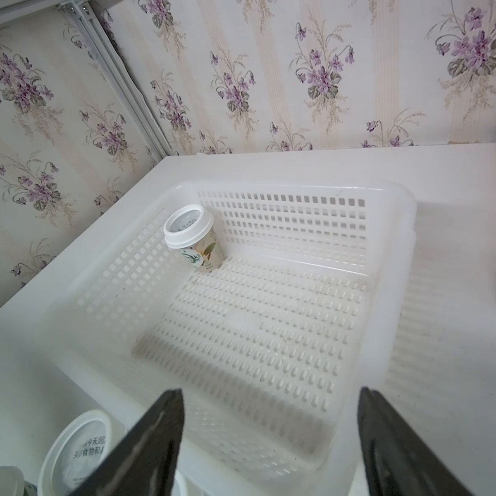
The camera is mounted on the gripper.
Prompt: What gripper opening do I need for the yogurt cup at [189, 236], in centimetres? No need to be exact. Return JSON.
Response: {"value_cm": 6}

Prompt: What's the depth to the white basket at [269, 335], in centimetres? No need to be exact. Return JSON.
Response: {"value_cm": 32}

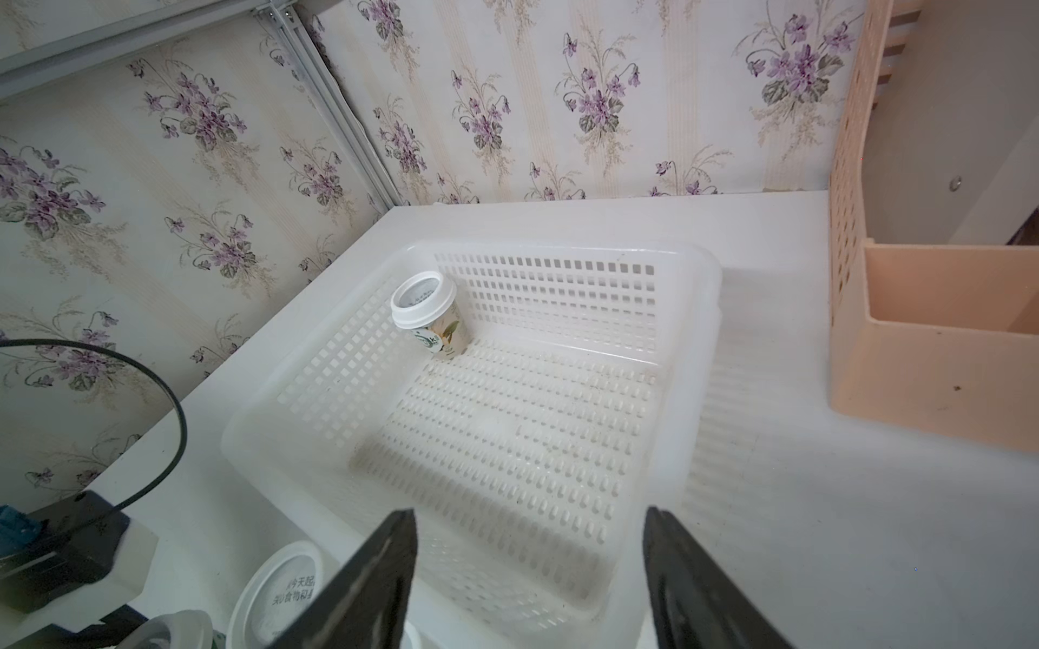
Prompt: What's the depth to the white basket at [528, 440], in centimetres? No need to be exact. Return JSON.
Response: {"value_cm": 33}

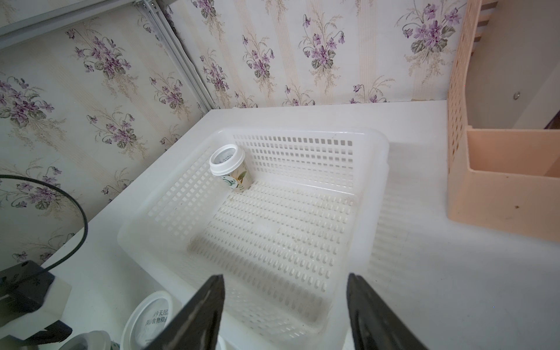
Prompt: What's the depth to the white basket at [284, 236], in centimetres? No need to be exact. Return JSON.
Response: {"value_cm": 32}

